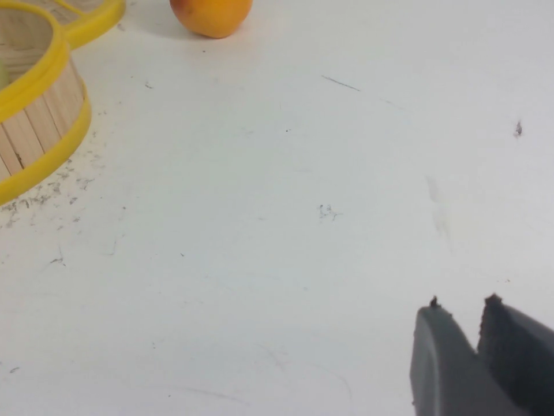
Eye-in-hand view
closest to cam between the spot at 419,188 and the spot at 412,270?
the spot at 412,270

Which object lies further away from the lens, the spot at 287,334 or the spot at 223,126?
the spot at 223,126

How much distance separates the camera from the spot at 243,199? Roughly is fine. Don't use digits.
thirty-three centimetres

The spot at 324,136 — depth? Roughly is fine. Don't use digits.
thirty-eight centimetres

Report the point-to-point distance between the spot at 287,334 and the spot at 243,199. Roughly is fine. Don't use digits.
eleven centimetres

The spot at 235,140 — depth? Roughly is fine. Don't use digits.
thirty-eight centimetres

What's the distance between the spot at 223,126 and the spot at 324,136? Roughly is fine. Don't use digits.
eight centimetres

